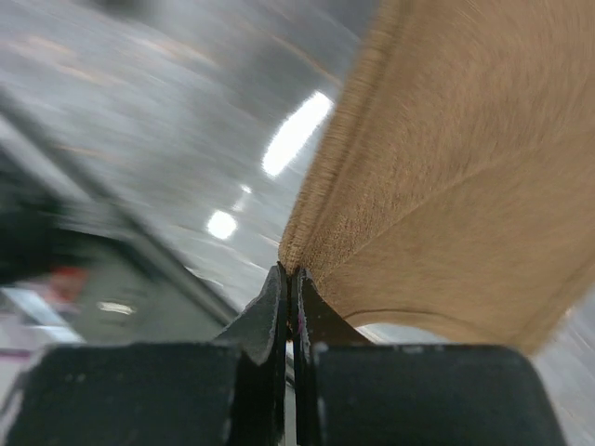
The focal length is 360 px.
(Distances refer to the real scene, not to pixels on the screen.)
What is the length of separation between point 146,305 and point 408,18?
0.285m

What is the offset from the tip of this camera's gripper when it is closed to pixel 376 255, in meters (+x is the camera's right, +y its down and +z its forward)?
(0.050, -0.002, 0.071)

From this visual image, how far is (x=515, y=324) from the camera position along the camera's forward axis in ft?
0.812

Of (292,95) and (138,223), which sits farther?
(138,223)

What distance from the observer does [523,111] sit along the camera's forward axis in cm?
20.8

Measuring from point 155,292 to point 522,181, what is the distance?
285mm

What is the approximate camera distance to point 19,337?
13.75 inches

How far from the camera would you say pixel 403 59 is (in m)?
0.193

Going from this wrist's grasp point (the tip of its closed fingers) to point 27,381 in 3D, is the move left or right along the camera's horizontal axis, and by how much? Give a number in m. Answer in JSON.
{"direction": "left", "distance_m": 0.023}

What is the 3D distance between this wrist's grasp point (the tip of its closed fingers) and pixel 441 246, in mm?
124

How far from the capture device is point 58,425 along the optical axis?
30 millimetres

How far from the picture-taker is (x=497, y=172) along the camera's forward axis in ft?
0.717

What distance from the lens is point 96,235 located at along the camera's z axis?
0.305m

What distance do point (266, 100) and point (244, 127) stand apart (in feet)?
0.081

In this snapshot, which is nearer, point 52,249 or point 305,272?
point 305,272

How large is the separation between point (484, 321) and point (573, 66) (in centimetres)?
16.5

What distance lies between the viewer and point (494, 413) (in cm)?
3.0

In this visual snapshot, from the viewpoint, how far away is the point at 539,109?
0.208 m

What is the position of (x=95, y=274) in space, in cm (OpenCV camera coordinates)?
(-17.2, 4.3, 30.9)

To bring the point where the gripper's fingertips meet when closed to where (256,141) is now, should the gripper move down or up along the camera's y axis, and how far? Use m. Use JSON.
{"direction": "up", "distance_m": 0.081}

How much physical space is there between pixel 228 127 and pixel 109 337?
0.213 m

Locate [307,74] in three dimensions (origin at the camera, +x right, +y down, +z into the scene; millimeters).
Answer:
(8, -102, 248)

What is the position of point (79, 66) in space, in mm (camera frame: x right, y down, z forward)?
(-169, -124, 282)

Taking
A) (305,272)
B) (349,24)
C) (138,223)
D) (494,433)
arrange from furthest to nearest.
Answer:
(138,223) > (349,24) > (305,272) > (494,433)

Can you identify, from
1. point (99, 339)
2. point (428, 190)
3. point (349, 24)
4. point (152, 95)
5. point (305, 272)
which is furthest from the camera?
point (99, 339)

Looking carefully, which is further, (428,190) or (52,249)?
(52,249)

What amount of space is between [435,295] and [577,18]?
0.178 meters
